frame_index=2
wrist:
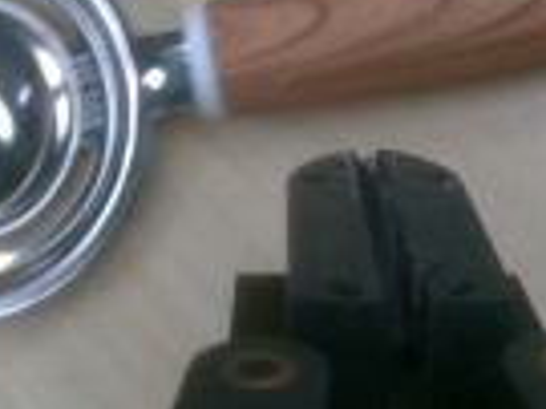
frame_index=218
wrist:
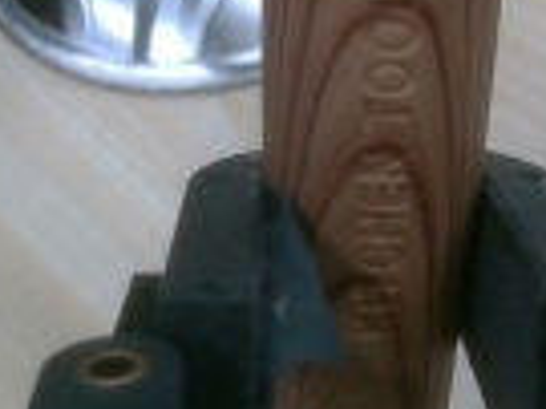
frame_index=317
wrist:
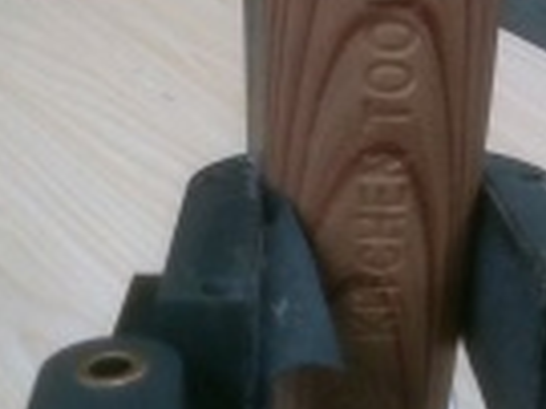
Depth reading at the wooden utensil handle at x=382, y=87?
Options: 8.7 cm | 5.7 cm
8.7 cm
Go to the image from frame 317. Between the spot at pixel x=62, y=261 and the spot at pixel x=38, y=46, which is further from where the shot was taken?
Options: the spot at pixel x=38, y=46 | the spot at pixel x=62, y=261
the spot at pixel x=38, y=46
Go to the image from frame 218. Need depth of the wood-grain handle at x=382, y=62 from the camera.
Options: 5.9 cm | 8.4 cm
8.4 cm
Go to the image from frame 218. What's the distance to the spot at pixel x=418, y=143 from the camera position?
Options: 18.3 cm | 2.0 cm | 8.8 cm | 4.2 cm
8.8 cm
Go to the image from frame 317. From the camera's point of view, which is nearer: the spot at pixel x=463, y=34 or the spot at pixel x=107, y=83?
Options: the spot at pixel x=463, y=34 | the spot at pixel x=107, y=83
the spot at pixel x=463, y=34
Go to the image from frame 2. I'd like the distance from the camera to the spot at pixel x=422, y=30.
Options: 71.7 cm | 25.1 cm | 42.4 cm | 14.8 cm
14.8 cm
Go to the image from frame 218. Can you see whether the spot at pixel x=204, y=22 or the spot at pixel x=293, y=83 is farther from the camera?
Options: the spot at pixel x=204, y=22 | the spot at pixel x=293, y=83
the spot at pixel x=204, y=22
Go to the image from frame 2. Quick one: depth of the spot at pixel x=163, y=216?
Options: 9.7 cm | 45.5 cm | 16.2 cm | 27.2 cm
16.2 cm
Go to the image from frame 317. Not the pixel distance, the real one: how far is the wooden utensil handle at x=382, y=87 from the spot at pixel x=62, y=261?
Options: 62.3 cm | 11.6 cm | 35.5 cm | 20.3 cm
35.5 cm
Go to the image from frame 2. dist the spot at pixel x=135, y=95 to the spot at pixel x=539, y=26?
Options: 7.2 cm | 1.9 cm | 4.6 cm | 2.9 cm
7.2 cm
